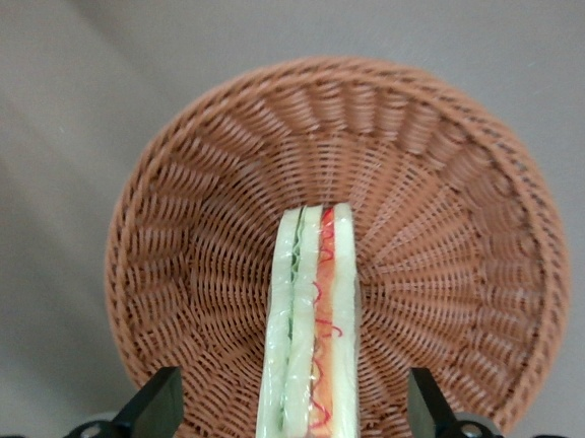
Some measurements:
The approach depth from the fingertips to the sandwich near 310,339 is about 5 cm.
